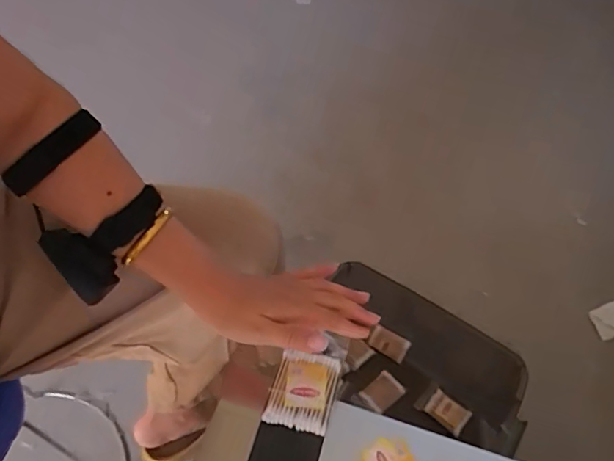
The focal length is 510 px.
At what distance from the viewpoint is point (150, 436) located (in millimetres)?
799

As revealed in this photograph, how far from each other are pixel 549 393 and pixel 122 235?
3.362ft

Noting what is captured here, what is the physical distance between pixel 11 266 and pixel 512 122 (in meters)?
1.547

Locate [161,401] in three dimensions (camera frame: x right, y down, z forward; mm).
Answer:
(-216, 252, 756)

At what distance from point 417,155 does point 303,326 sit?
145.4cm

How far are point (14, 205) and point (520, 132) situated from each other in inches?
57.09

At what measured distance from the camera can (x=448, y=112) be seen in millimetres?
1779

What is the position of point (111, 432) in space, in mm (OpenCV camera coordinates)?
(-352, 365, 920)

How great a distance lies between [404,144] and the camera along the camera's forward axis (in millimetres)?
1790

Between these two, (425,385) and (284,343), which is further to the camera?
(425,385)

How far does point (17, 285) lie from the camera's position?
0.470 meters

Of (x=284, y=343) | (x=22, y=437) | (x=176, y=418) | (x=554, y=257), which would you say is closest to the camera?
(x=284, y=343)

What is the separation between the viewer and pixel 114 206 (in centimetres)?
41.2

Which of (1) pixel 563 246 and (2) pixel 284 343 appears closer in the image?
(2) pixel 284 343

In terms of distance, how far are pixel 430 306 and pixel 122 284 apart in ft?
1.834

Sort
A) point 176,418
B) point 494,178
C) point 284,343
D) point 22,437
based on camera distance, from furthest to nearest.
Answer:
1. point 494,178
2. point 22,437
3. point 176,418
4. point 284,343

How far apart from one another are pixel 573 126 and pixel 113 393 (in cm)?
142.8

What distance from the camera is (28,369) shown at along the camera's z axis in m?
0.516

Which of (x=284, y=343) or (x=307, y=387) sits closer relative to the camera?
(x=284, y=343)

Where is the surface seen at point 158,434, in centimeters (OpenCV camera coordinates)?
(-23.2, 31.8, 79.9)

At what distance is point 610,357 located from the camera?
109.0cm

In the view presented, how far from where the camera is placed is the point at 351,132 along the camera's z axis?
1.759 m

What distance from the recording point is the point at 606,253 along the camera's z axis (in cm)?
121.0
